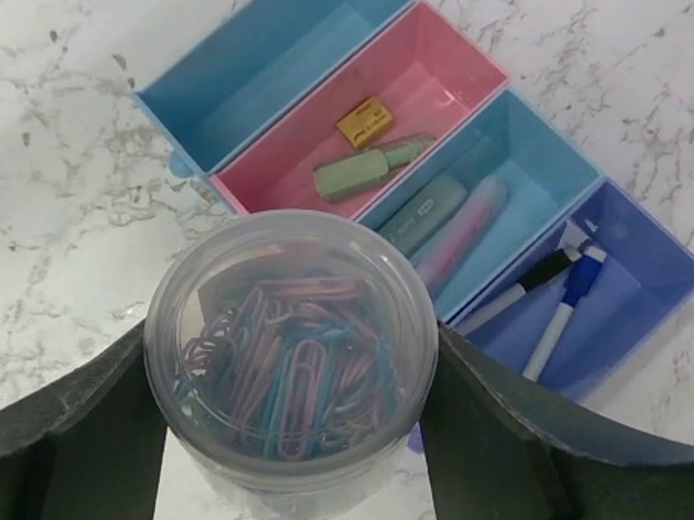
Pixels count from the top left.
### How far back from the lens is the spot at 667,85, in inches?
~16.2 in.

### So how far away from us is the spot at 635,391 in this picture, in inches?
~14.9 in.

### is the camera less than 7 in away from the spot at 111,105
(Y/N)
N.

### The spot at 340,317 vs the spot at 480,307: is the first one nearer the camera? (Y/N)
Y.

